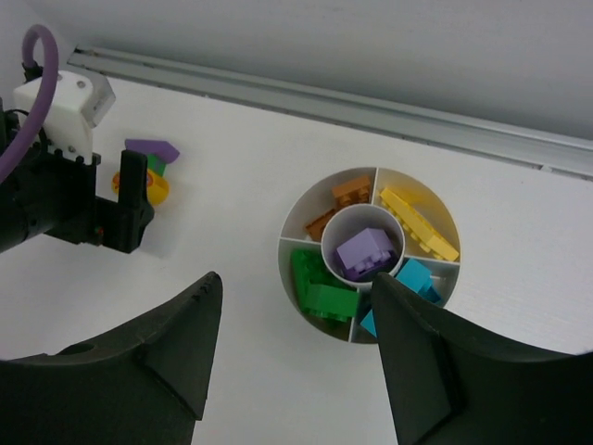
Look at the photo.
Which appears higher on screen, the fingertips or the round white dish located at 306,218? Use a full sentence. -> The round white dish located at 306,218 is higher in the picture.
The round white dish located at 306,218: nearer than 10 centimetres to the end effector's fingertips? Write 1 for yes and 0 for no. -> 0
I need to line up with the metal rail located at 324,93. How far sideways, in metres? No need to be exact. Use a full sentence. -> Measured left/right from the fingertips, the metal rail located at 324,93 sits 0.04 metres right.
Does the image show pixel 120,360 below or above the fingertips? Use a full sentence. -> In the image, pixel 120,360 is below the fingertips.
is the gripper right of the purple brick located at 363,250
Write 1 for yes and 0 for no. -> 0
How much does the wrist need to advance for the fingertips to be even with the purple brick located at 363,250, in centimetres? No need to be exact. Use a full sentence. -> The axial distance from the jaws to the purple brick located at 363,250 is 9 centimetres.
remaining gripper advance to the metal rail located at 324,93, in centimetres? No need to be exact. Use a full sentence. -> Along where the gripper points, the separation between its tips and the metal rail located at 324,93 is 36 centimetres.
